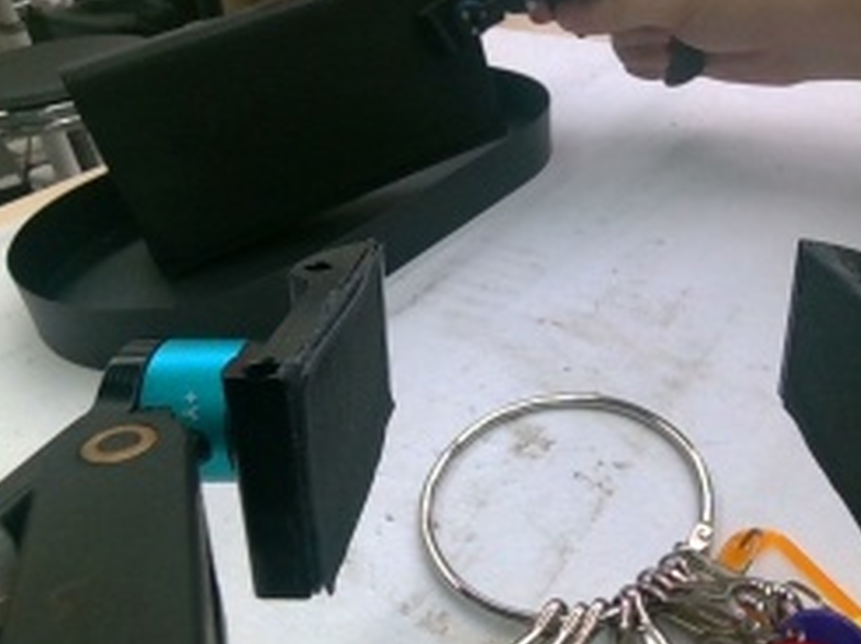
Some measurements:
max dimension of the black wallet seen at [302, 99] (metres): 0.18
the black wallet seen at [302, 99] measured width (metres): 0.10
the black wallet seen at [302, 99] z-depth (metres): 0.36
